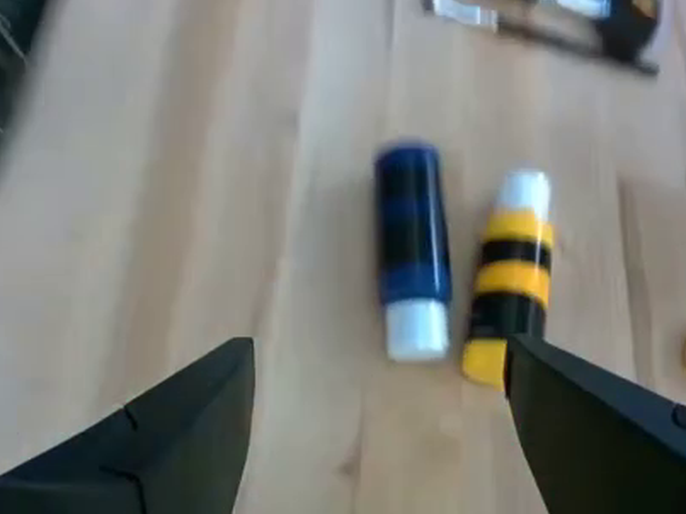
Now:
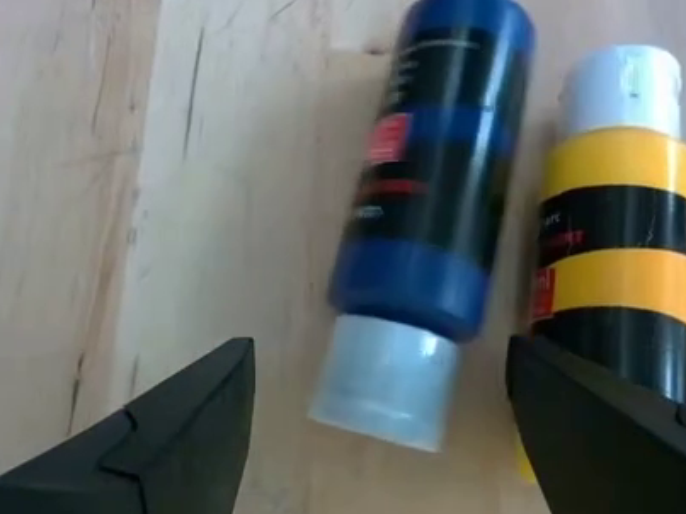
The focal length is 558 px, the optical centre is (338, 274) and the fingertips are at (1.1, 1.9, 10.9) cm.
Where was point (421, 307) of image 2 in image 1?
[420, 291]
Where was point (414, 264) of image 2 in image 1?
[416, 272]
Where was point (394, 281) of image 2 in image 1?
[407, 280]
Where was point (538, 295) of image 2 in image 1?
[476, 287]
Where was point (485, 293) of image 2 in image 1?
[451, 283]
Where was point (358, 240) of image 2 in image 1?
[389, 264]
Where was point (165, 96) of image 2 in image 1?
[298, 193]
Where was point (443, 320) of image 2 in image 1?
[430, 296]
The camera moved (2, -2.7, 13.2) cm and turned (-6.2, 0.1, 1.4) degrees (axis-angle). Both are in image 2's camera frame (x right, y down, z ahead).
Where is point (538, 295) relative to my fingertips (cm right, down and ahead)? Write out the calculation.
In image 1: (476, 287)
Lens distortion: small
With the camera's turn undone = (476, 287) rotated by (6.2, -0.1, -1.4) degrees = (475, 223)
Disparity in y = 223 - 295 = -72 px
Pixels from centre = 223 - 274 = -51 px
Depth = (focal length × move down - pixels from centre × move ahead) / disparity = (558 × (-2.7) - (-51) × 13.2) / (-72) = (-1506.6 - (-673.2)) / (-72) = -833.4 / (-72) = 11.6 cm
Right of the camera = (x - centre x) × depth / focal length = (538 - 338) × 11.6 / 558 = 4.2 cm
Down from the camera = (y - centre y) × depth / focal length = (295 - 274) × 11.6 / 558 = 0.4 cm
From the fingertips = (right, down, depth) - fingertips = (4.2, 0.4, 11.6) - (1.1, 1.9, 10.9) = (3.1, -1.5, 0.7) cm
Between the fingers? maybe
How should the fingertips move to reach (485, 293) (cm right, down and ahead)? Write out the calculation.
In image 1: (451, 283)
Lens distortion: small
With the camera's turn undone = (451, 283) rotated by (6.2, -0.1, -1.4) degrees = (450, 220)
Disparity in y = 220 - 293 = -73 px
Pixels from centre = 220 - 274 = -54 px
Depth = (focal length × move down - pixels from centre × move ahead) / disparity = (558 × (-2.7) - (-54) × 13.2) / (-73) = (-1506.6 - (-712.8)) / (-73) = -793.8 / (-73) = 10.9 cm
Right of the camera = (x - centre x) × depth / focal length = (485 - 338) × 10.9 / 558 = 2.9 cm
Down from the camera = (y - centre y) × depth / focal length = (293 - 274) × 10.9 / 558 = 0.4 cm
From the fingertips = (right, down, depth) - fingertips = (2.9, 0.4, 10.9) - (1.1, 1.9, 10.9) = (1.8, -1.5, 0.0) cm
Between the fingers? maybe
